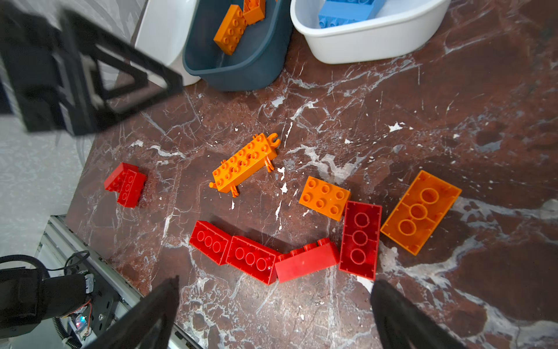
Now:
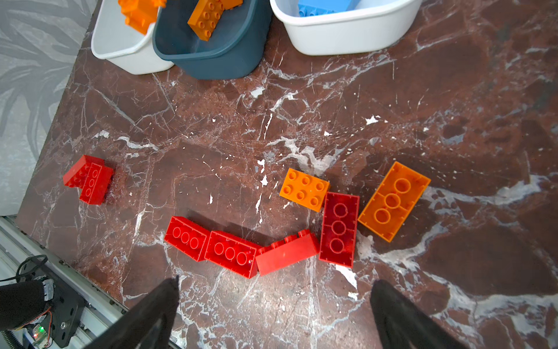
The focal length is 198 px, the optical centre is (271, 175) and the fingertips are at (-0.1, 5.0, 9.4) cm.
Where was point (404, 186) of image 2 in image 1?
[431, 196]
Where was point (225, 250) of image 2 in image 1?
[245, 255]
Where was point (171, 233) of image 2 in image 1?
[195, 236]
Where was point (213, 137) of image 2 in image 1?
[235, 145]
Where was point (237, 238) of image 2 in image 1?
[256, 244]
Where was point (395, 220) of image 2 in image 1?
[422, 232]
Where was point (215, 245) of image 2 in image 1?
[236, 250]
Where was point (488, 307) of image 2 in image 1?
[534, 334]
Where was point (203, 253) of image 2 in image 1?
[225, 257]
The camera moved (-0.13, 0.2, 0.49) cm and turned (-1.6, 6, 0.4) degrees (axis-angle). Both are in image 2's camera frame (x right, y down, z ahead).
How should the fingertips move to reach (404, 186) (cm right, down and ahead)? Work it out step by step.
Same point in image 1: (431, 196)
Lens distortion: small
Corrected for the turn = (431, 196) rotated by (1.6, -6, -0.4) degrees = (399, 188)
Shift in x = 399 − 404 = -5 px, too small to triangulate
Depth ≈ 18.3 cm
Right of the camera ≈ 12.4 cm
Down from the camera ≈ 0.9 cm
Offset = (right, down, depth) − fingertips = (12.4, 0.9, 18.3) − (-0.1, 5.0, 9.4) = (12.5, -4.1, 8.9) cm
If I closed now, would that point be between the fingertips? no
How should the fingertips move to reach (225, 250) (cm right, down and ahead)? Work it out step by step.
Same point in image 1: (245, 255)
Lens distortion: small
Corrected for the turn = (245, 255) rotated by (1.6, -6, -0.4) degrees = (224, 250)
Shift in x = 224 − 225 = -1 px, too small to triangulate
Depth ≈ 23.2 cm
Right of the camera ≈ -5.4 cm
Down from the camera ≈ 8.3 cm
Offset = (right, down, depth) − fingertips = (-5.4, 8.3, 23.2) − (-0.1, 5.0, 9.4) = (-5.3, 3.3, 13.8) cm
If I closed now, would that point be between the fingertips? no
